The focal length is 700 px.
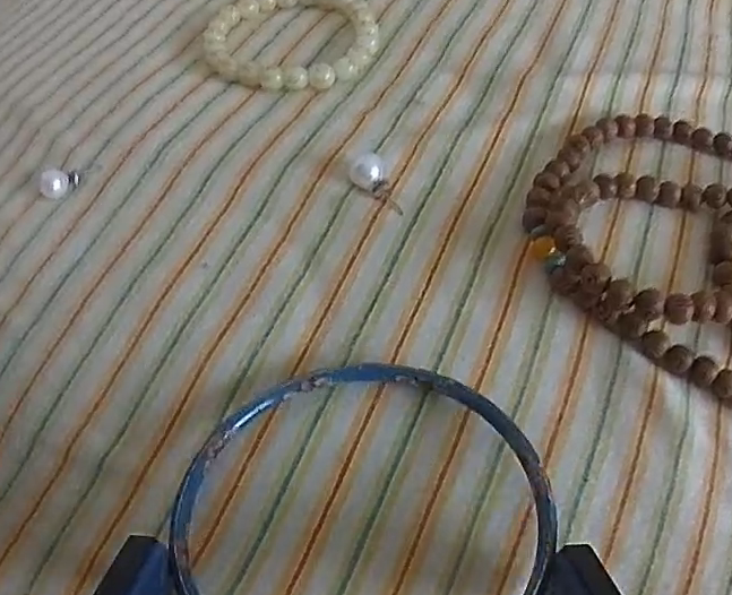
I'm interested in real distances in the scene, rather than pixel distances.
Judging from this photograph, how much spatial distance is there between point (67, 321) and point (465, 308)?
9.5cm

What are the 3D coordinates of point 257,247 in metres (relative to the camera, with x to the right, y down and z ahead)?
(-0.027, -0.013, 0.170)

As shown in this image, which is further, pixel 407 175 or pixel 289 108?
pixel 289 108

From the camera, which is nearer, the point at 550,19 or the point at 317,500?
the point at 317,500

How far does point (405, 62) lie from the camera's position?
0.212 m

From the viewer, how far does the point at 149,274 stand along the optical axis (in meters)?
0.166

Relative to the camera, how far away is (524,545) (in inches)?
4.98

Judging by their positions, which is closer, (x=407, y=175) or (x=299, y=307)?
(x=299, y=307)

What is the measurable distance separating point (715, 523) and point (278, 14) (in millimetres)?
209

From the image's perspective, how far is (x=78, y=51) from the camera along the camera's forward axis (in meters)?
0.226

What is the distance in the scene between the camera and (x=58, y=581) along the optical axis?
4.83 inches

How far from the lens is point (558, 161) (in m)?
0.178

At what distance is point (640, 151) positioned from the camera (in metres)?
0.187

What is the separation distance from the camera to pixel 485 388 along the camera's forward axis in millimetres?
145

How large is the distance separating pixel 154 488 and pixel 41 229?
0.085m

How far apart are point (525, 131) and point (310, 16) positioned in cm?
9.2

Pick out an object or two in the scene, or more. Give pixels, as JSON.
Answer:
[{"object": "cream bead bracelet", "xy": [293, 40]}, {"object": "coiled brown bead necklace", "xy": [721, 283]}]

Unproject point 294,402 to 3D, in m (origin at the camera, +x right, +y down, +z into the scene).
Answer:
(-0.015, 0.022, 0.145)
